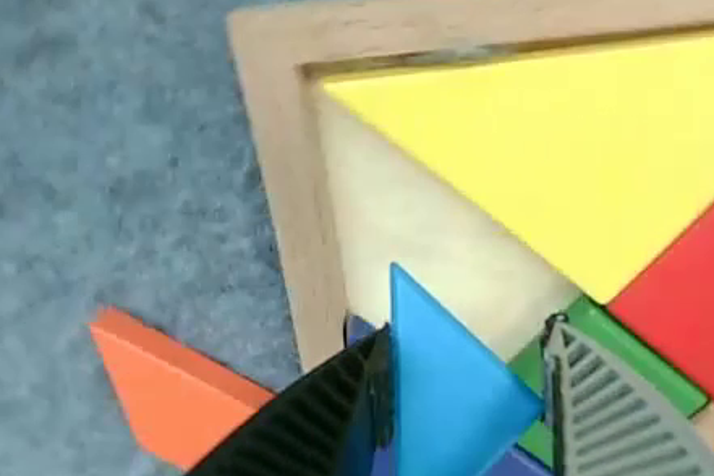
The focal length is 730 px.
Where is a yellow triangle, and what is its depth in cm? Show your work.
Position in the image: (593, 148)
Opposite edges: (603, 43), (632, 276)
Span in pixels = √((632 - 603)² + (276 - 43)²) = 235 px
Physical span ≈ 4.5 cm
Depth = focal length · physical span / span in pixels = 730 · 4.5 / 235 = 14.0 cm
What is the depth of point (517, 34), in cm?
12.3
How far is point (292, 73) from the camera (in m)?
0.127
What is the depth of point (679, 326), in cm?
14.6
